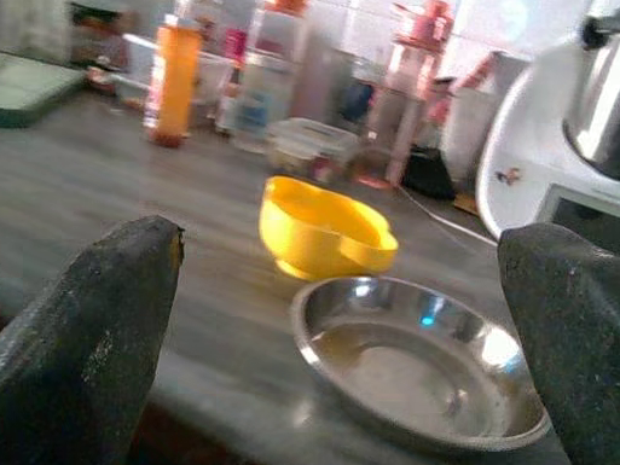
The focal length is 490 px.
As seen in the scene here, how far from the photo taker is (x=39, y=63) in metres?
0.823

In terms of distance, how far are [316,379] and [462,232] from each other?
1.369ft

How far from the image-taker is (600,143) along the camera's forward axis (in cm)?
59.4

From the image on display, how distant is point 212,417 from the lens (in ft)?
0.832

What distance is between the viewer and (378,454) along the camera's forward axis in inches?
10.15

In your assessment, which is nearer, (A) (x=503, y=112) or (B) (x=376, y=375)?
(B) (x=376, y=375)

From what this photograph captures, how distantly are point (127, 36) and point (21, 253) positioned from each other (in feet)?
1.828

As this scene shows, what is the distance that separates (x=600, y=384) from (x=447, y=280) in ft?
1.400

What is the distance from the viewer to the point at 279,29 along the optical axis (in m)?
0.699

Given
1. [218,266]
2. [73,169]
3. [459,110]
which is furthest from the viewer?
[459,110]

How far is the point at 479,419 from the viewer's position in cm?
29.4

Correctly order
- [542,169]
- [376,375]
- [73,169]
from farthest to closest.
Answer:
[542,169] > [73,169] > [376,375]

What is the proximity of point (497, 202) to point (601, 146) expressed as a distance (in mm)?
139

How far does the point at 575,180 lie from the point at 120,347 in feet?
2.086

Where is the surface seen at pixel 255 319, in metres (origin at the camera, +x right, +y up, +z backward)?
(-0.037, -0.059, -0.336)

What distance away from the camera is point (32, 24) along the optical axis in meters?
1.034

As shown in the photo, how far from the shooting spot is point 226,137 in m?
0.784

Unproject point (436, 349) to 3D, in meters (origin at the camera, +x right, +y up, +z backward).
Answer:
(0.089, -0.082, -0.349)

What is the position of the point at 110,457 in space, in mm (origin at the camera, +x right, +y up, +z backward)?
(-29, -33, -72)

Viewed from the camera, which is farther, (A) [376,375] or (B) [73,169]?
(B) [73,169]

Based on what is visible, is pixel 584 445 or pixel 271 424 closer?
pixel 584 445

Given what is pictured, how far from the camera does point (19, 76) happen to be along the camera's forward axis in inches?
27.70

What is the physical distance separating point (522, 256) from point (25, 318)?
8.4cm
